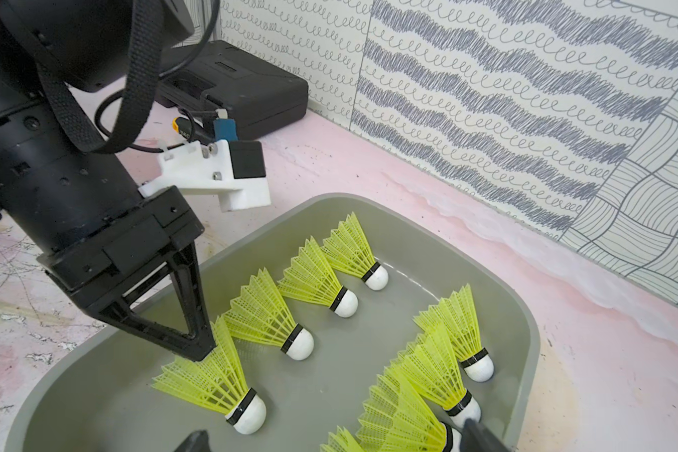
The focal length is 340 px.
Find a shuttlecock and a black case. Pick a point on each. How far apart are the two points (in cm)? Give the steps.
Shuttlecock: at (260, 319), depth ~ 28.3 cm
Black case: at (230, 79), depth ~ 54.3 cm
Offset across the image ~ 33.1 cm
Depth offset = 54.3 - 28.3 = 26.0 cm
Distance = sqrt(offset across the image**2 + depth offset**2) = sqrt(33.1**2 + 26.0**2) = 42.1 cm
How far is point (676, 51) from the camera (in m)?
0.37
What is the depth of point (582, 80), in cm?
42.7
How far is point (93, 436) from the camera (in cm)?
23.5
